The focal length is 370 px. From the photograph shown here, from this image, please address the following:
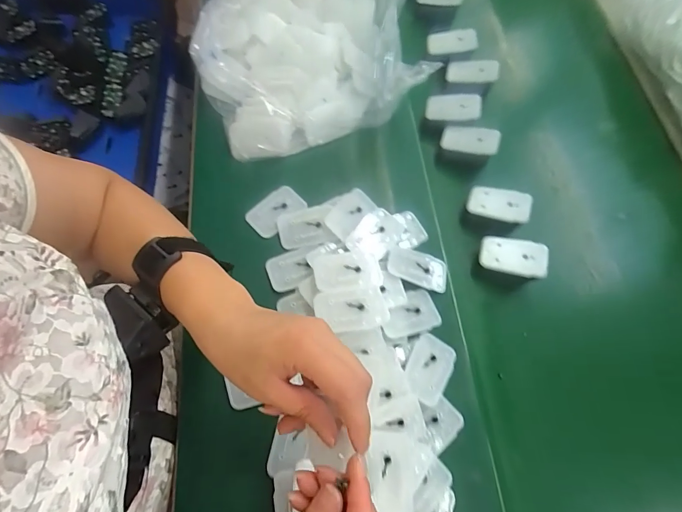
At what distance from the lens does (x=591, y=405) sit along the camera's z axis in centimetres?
64.6

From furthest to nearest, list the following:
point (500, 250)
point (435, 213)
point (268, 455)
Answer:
point (435, 213)
point (500, 250)
point (268, 455)

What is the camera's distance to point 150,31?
2.307 ft

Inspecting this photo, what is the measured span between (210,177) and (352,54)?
0.836ft

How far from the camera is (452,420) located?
36.7 centimetres

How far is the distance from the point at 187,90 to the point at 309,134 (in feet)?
1.561

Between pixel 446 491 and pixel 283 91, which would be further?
pixel 283 91

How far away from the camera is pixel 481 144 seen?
47.8cm

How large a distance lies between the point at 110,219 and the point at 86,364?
137 mm

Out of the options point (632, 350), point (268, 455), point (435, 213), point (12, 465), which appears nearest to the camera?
point (12, 465)

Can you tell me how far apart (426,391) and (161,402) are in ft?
0.848

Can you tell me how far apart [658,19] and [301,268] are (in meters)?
0.628

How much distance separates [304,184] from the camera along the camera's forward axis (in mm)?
502

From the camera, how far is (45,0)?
26.71 inches

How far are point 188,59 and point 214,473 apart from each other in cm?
81.4

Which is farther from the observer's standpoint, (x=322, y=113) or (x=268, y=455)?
(x=322, y=113)

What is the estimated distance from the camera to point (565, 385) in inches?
27.01

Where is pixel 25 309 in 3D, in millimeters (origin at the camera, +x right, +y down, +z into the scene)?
(-167, 28, 188)

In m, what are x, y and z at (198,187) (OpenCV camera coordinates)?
(-0.194, -0.092, 0.497)

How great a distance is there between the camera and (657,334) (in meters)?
0.621

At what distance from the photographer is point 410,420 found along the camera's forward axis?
1.139 feet

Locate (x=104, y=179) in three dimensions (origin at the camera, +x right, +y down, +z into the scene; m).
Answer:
(-0.202, -0.065, 0.308)

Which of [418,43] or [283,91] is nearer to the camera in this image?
[283,91]
